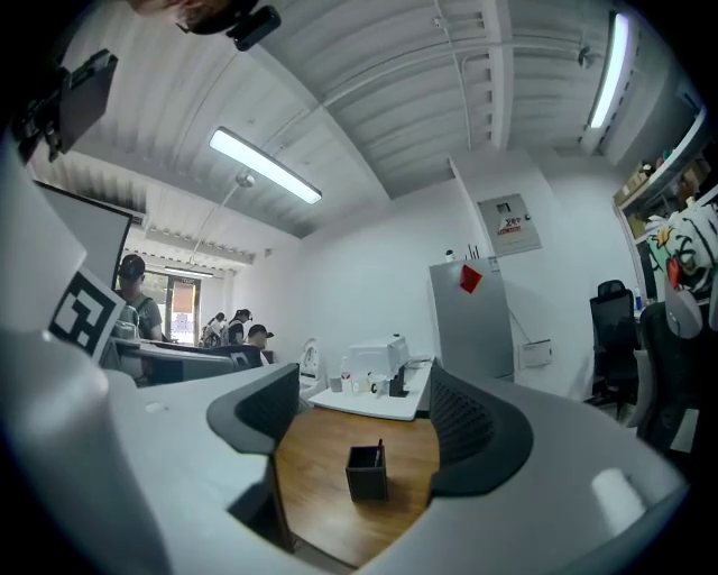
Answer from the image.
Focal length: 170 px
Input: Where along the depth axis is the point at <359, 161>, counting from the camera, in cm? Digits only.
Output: 149.4
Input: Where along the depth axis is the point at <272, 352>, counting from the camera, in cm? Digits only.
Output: 290.8
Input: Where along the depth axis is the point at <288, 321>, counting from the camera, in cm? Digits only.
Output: 275.1
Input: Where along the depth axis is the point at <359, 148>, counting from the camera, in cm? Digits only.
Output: 151.8
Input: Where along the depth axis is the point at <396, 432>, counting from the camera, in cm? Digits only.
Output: 51.1
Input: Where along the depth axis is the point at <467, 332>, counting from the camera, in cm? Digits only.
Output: 99.5
